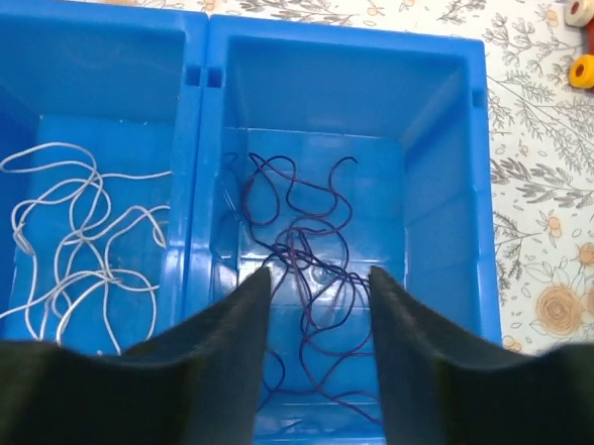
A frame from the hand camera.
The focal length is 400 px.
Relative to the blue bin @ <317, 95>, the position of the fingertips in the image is lower.
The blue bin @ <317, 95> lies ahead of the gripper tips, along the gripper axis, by 151 mm.
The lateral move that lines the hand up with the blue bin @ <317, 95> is 3 mm left.
